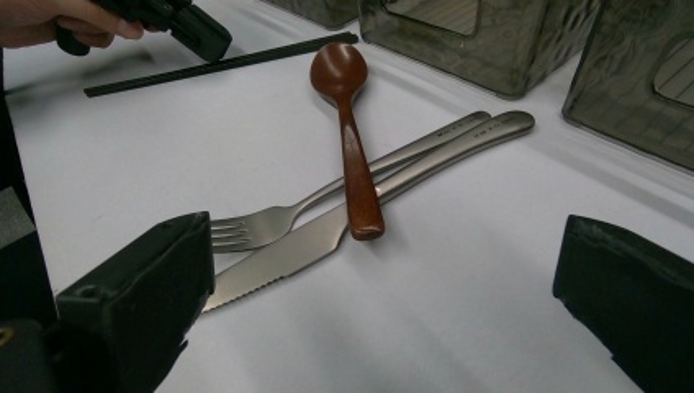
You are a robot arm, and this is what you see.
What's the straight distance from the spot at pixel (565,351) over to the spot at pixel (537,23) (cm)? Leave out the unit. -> 16.2
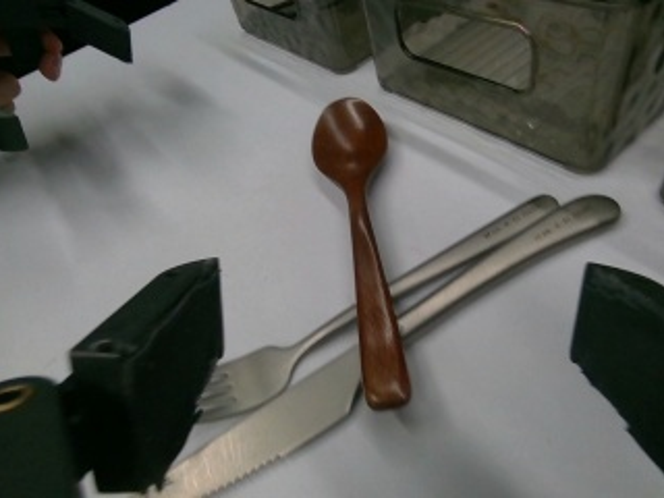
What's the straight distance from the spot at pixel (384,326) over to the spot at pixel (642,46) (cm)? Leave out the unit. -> 13.8
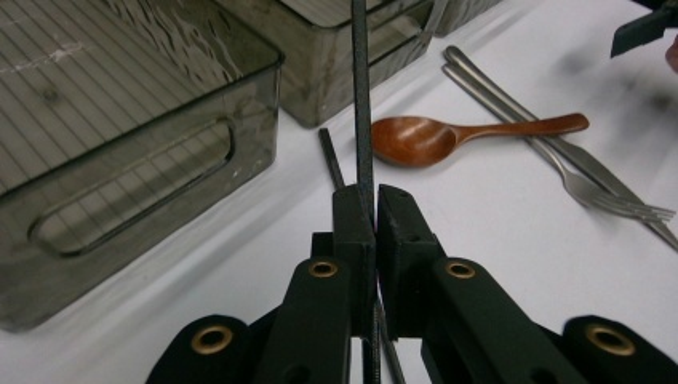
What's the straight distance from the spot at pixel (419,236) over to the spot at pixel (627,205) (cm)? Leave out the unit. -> 23.0
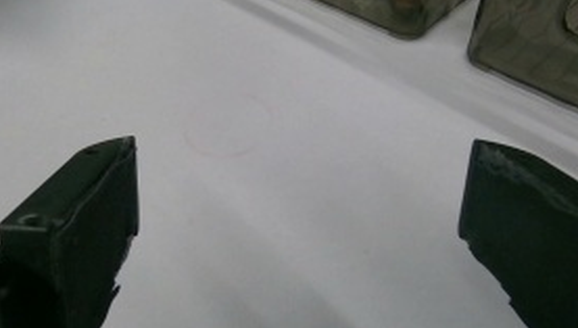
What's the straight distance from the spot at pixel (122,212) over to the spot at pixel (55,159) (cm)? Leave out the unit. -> 13.0
